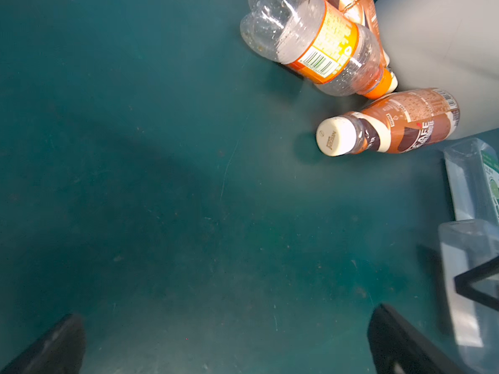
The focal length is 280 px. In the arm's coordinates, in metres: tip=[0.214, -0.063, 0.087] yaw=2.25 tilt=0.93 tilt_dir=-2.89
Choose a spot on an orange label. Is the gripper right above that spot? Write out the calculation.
Orange label: at (321, 63)
Where the gripper would land: (151, 299)
Gap right in the image ≈ 0.117 m
Gap up in the image ≈ 0.164 m
Image right, in the arm's axes = (cos(yaw), sin(yaw)) = (cos(2.25), sin(2.25)) = (-0.628, 0.778)
Image up, in the arm's axes = (-sin(yaw), cos(yaw)) = (-0.778, -0.628)
Move = gap right × image right + gap up × image up = 0.117 × (-0.628, 0.778) + 0.164 × (-0.778, -0.628) = (-0.201, -0.012) m
New position = tip + move = (0.214, -0.063) + (-0.201, -0.012) = (0.013, -0.075) m
Distance to move = √((-0.201)² + (-0.012)²) = 0.201 m
Lined up (within 0.02 m)? 0.201 ≥ 0.02, so no
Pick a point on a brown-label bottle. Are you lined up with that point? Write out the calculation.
Brown-label bottle: at (411, 119)
Where the gripper would land: (151, 299)
Gap right in the image ≈ 0.215 m
Gap up in the image ≈ 0.135 m
Image right, in the arm's axes = (cos(yaw), sin(yaw)) = (cos(2.25), sin(2.25)) = (-0.628, 0.778)
Image up, in the arm's axes = (-sin(yaw), cos(yaw)) = (-0.778, -0.628)
Move = gap right × image right + gap up × image up = 0.215 × (-0.628, 0.778) + 0.135 × (-0.778, -0.628) = (-0.240, 0.082) m
New position = tip + move = (0.214, -0.063) + (-0.240, 0.082) = (-0.026, 0.019) m
Distance to move = √((-0.240)² + 0.082²) = 0.254 m
Lined up (within 0.02 m)? 0.254 ≥ 0.02, so no
